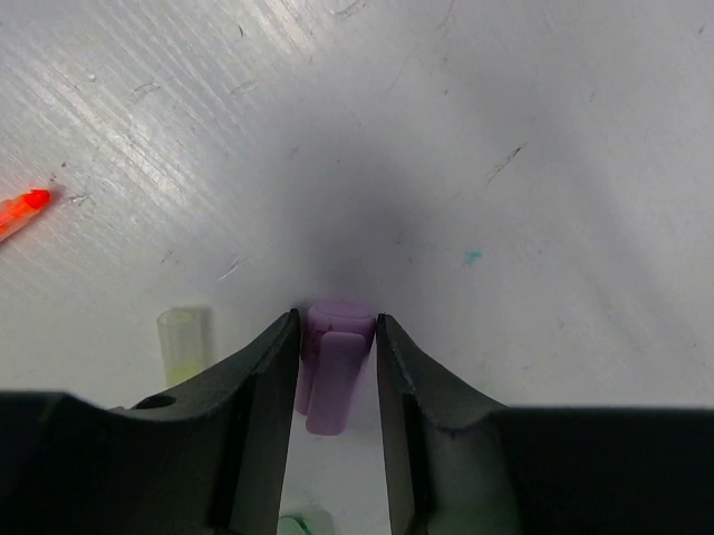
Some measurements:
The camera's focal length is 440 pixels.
camera depth of pixel <490, 144> - 5 in.
3D dist pixel <464, 26> to pixel <396, 410> - 4 in.
lens-to-pixel <446, 265> distance - 6 in.
lens-to-pixel <423, 66> distance - 5 in.
estimated depth of pixel <396, 410> - 3 in.
